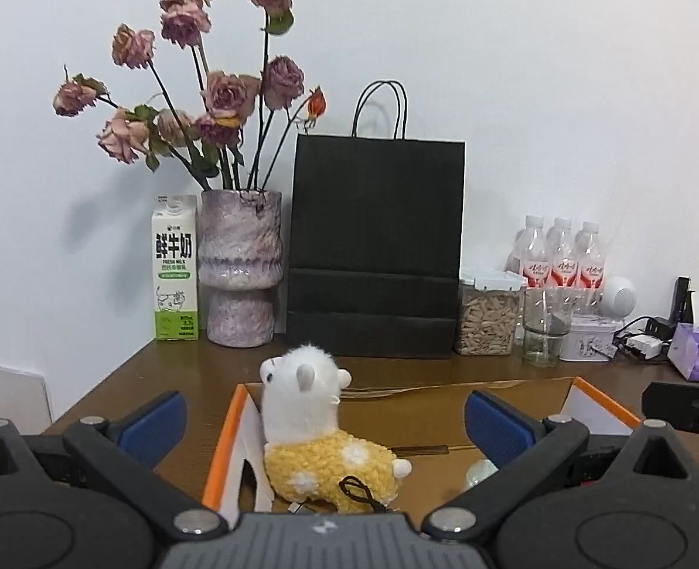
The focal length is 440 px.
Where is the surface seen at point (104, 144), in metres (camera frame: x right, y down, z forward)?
(-0.317, -0.184, 0.486)

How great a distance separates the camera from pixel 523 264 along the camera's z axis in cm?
71.1

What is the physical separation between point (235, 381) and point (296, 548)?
514 mm

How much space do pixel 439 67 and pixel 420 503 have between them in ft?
2.21

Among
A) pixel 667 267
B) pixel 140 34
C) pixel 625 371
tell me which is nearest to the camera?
pixel 140 34

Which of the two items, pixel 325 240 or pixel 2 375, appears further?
pixel 2 375

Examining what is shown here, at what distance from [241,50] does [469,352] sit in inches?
25.40

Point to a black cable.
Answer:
[360, 494]

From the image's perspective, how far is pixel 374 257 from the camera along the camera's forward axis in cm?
64.1

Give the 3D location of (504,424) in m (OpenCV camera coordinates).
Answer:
(0.044, 0.039, 0.114)

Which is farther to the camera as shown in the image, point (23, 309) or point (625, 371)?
point (23, 309)

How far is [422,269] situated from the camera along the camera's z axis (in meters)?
0.64

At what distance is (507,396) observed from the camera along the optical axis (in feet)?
1.29

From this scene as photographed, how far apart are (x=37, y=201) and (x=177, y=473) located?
28.05 inches

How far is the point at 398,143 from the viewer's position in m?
0.62

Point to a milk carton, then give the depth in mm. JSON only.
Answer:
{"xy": [176, 268], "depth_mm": 654}

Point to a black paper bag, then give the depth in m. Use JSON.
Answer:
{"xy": [377, 245], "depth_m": 0.638}

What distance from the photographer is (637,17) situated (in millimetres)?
656

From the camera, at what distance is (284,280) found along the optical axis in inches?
27.29

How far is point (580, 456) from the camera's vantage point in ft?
0.28
